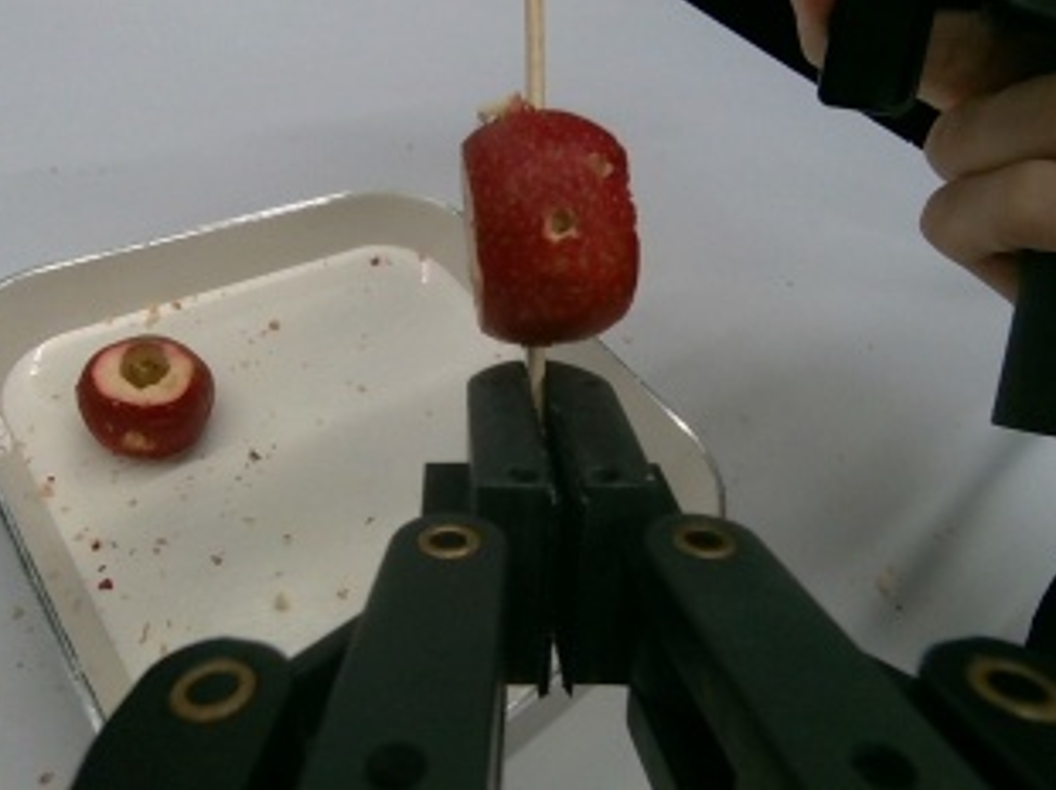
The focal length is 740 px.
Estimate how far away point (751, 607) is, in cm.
6.0
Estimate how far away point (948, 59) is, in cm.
14.3
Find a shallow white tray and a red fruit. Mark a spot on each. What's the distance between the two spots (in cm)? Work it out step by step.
Shallow white tray: at (212, 543), depth ≈ 16.3 cm
Red fruit: at (148, 386), depth ≈ 17.0 cm
Gap across the image ≈ 3.9 cm
Depth gap = 17.0 − 16.3 = 0.7 cm
Total distance = √(gap across the image² + depth gap²) = √(3.9² + 0.7²) = 4.0 cm
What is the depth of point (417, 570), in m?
0.07
